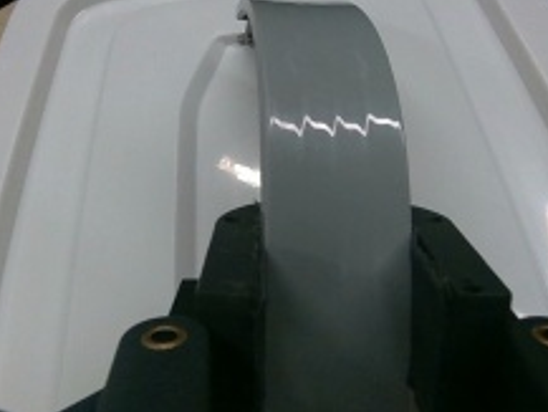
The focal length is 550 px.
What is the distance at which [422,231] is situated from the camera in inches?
3.51

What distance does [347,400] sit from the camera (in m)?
0.085

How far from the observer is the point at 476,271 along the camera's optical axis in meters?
0.075

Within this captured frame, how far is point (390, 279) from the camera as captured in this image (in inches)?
3.42

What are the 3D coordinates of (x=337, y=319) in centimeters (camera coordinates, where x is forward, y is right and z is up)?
(8.6, 1.0, -1.8)

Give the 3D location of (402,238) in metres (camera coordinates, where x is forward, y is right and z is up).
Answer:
(0.088, 0.021, -0.005)

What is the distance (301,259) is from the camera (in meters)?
0.087

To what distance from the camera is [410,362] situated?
85mm

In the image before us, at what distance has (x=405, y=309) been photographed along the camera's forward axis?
0.283 ft

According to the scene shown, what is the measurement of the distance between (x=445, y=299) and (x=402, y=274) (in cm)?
1.7

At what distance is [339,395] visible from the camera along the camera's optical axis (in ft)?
0.278

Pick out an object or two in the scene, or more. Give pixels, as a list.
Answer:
- lid (61, 163)

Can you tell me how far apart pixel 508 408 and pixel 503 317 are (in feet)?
0.037
